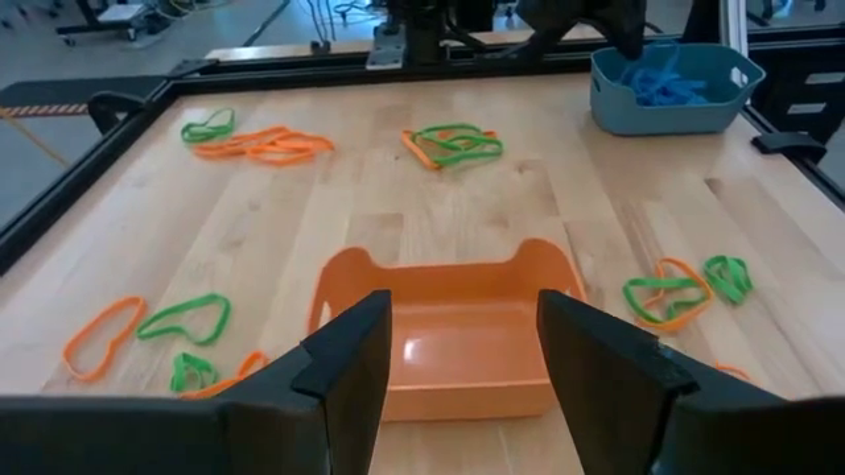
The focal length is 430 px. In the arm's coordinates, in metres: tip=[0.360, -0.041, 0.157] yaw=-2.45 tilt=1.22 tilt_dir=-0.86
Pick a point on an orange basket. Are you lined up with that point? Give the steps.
Orange basket: at (468, 367)
Going straight down, the gripper lands: below the picture
Error right in the picture ≈ 0.007 m
Error up in the picture ≈ 0.085 m
Picture right, in the arm's axes = (cos(yaw), sin(yaw)) = (cos(-2.45), sin(-2.45)) = (-0.770, -0.638)
Picture up, in the arm's axes = (-sin(yaw), cos(yaw)) = (0.638, -0.770)
Move = error right × picture right + error up × picture up = 0.007 × (-0.770, -0.638) + 0.085 × (0.638, -0.770) = (0.049, -0.070) m
Goal = tip + move = (0.360, -0.041) + (0.049, -0.070) = (0.409, -0.111) m
Length of the move = √(0.049² + (-0.070)²) = 0.085 m
Lined up (within 0.02 m)? 0.085 ≥ 0.02, so no
